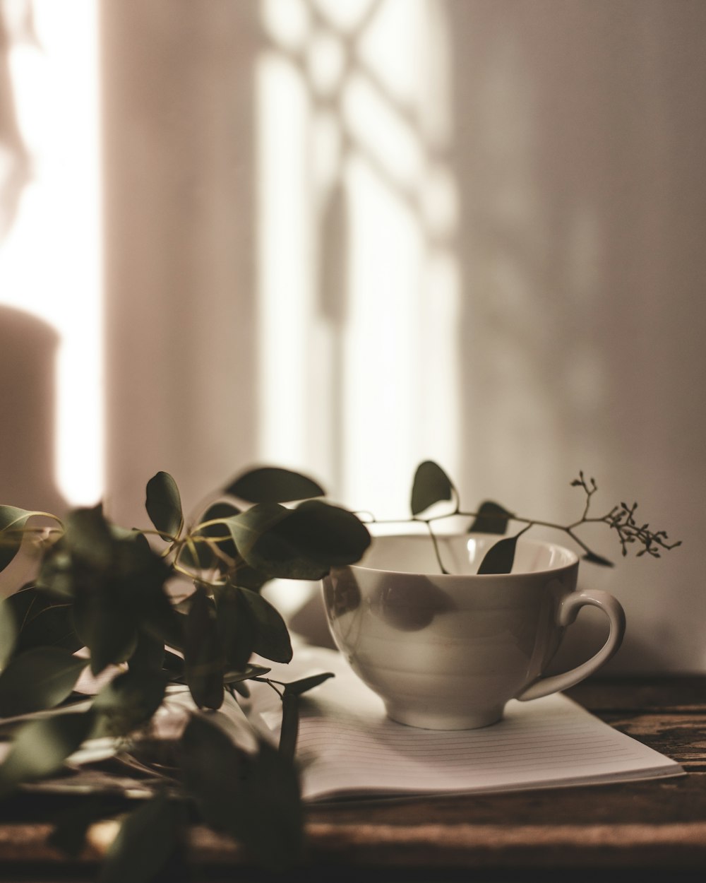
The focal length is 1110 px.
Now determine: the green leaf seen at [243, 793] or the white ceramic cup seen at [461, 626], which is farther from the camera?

It's the white ceramic cup.

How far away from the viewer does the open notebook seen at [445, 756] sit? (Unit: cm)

43.7 cm.

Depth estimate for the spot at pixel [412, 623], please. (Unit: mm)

Estimated at 442 mm.

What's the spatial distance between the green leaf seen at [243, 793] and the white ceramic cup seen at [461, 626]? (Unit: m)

Estimated: 0.114 m.

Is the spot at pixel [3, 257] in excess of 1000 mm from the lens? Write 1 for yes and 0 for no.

0

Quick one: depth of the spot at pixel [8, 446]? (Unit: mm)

569 mm from the camera.

